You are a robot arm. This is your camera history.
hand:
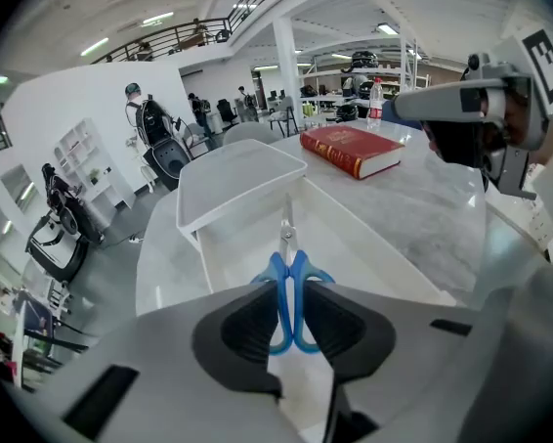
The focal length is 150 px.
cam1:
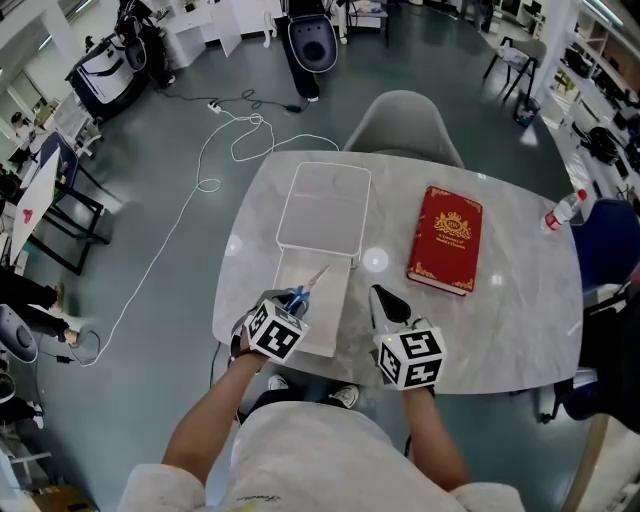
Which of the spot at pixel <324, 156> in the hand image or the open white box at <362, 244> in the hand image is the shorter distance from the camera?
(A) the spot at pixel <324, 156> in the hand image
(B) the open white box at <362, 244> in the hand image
(B) the open white box at <362, 244> in the hand image
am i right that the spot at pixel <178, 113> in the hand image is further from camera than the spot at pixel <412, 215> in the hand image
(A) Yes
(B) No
(A) Yes
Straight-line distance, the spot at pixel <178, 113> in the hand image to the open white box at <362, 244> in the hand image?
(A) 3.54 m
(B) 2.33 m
(A) 3.54 m
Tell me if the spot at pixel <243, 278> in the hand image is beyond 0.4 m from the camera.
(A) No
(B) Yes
(A) No
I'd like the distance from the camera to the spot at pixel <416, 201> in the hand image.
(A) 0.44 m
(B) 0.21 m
(B) 0.21 m
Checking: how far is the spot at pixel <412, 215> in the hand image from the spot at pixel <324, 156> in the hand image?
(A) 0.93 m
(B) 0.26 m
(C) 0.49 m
(B) 0.26 m
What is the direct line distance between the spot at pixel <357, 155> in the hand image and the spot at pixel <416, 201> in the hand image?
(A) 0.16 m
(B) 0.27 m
(A) 0.16 m
